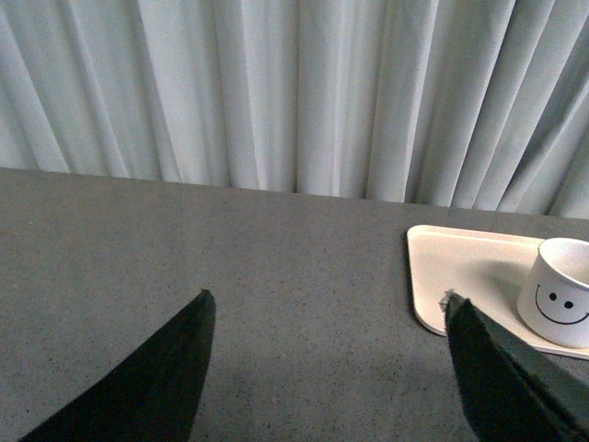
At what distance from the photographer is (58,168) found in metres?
0.758

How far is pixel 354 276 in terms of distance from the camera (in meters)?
0.492

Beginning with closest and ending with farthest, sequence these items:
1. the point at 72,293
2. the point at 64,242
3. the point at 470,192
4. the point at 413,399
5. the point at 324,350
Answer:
the point at 413,399 → the point at 324,350 → the point at 72,293 → the point at 64,242 → the point at 470,192

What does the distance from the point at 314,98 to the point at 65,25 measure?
1.356 feet

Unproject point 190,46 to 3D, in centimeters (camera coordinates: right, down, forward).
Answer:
(-16.8, -29.3, 59.4)

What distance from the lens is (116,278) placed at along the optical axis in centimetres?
47.7

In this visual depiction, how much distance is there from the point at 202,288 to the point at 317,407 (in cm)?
21.1

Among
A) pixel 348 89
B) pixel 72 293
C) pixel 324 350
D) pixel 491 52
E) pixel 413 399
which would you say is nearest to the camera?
pixel 413 399

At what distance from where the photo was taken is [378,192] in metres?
0.686

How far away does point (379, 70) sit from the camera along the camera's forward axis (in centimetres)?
58.3

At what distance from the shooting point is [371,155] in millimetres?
665

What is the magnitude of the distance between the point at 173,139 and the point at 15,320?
37.6cm

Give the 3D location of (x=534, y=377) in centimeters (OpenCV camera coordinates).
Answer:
(4.5, 2.8, 6.8)

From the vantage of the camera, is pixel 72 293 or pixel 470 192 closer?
pixel 72 293

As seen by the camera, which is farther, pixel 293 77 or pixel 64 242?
pixel 293 77

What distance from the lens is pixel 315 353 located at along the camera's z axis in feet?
1.243

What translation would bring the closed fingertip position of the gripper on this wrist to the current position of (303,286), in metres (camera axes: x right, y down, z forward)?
(0.003, 0.056, 0.370)

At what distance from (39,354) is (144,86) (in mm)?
449

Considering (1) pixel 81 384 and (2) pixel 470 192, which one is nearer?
(1) pixel 81 384

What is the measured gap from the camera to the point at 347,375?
14.04 inches

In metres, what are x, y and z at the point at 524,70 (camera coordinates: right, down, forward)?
(0.323, -0.219, 0.512)

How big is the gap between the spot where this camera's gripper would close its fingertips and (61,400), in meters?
0.340

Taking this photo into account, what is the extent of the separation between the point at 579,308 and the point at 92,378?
1.561 feet

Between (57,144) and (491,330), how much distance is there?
0.840m

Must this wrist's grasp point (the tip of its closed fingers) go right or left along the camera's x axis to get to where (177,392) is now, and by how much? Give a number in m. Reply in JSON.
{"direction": "left", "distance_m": 0.033}

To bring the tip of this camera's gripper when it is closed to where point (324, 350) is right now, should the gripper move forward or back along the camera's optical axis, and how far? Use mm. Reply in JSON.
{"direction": "forward", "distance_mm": 281}

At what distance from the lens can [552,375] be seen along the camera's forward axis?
0.069 meters
